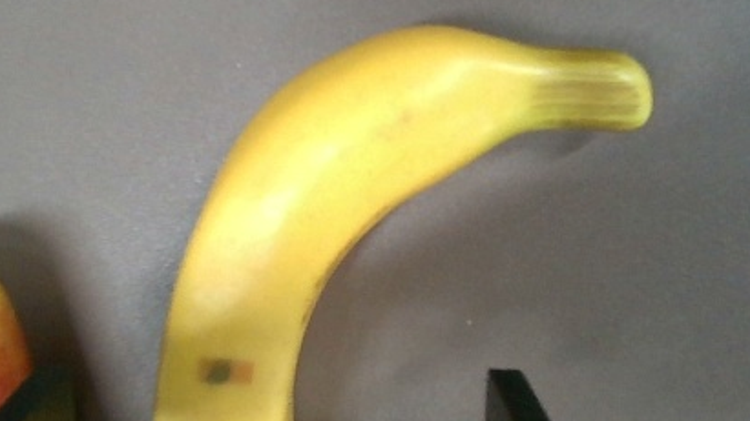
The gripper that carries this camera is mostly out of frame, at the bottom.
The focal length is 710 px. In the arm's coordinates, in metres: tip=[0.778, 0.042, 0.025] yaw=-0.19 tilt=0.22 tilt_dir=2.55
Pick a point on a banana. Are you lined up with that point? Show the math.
Banana: at (387, 115)
Spot straight below the gripper: (279, 407)
Offset right in the image ~ 0.028 m
Offset up in the image ~ 0.067 m
Image right, in the arm's axes = (cos(yaw), sin(yaw)) = (cos(-0.19), sin(-0.19)) = (0.982, -0.189)
Image up, in the arm's axes = (-sin(yaw), cos(yaw)) = (0.189, 0.982)
Move = offset right * image right + offset up * image up = 0.028 * (0.982, -0.189) + 0.067 * (0.189, 0.982) = (0.040, 0.061) m
Goal = tip + move = (0.778, 0.042) + (0.040, 0.061) = (0.818, 0.103) m
Length of the move = sqrt(0.040**2 + 0.061**2) = 0.073 m
Lined up (within 0.02 m)? 0.073 >= 0.02, so no
